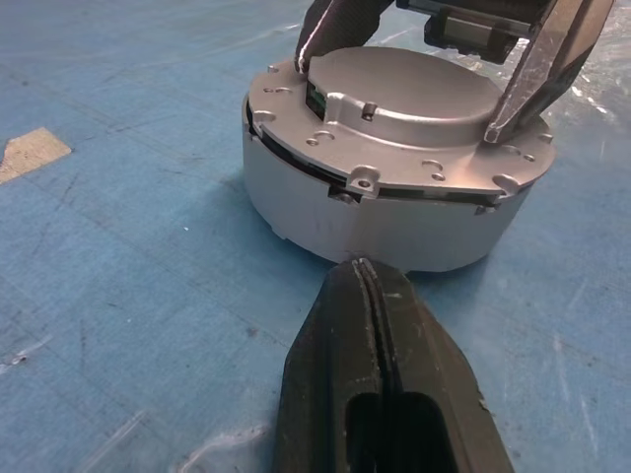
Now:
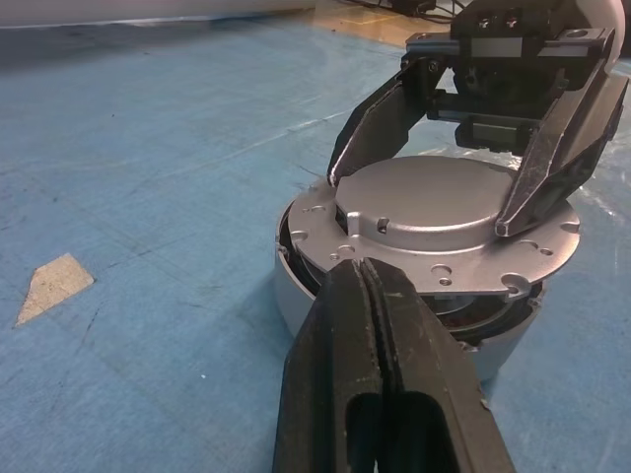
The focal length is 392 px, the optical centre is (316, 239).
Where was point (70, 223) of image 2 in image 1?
[44, 103]
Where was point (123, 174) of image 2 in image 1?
[99, 64]
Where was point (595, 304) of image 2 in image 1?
[578, 181]
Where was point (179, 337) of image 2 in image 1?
[161, 197]
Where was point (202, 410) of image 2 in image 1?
[185, 255]
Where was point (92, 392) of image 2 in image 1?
[73, 240]
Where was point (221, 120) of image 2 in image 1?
[202, 21]
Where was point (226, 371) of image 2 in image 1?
[209, 225]
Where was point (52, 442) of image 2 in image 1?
[36, 278]
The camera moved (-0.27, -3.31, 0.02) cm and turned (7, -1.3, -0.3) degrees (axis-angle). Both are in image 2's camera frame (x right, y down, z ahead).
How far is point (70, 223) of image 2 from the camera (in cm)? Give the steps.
Match in image 1: (44, 103)
Lens distortion: too large to triangulate
Depth by eye ~ 18.4 cm
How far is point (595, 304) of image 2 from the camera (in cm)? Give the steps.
Match in image 1: (578, 181)
Lens distortion: small
Without the rotation = (578, 181) rotated by (-7, 1.3, 0.3) degrees = (588, 230)
Shift in y = 230 - 304 = -74 px
Pixels from centre = 230 - 239 = -9 px
Depth = (focal length * move down - pixels from centre * move ahead) / shift = (392 * (-3.31) - (-9) * 0.02) / (-74) = (-1297.52 - (-0.18)) / (-74) = -1297.34 / (-74) = 17.5 cm
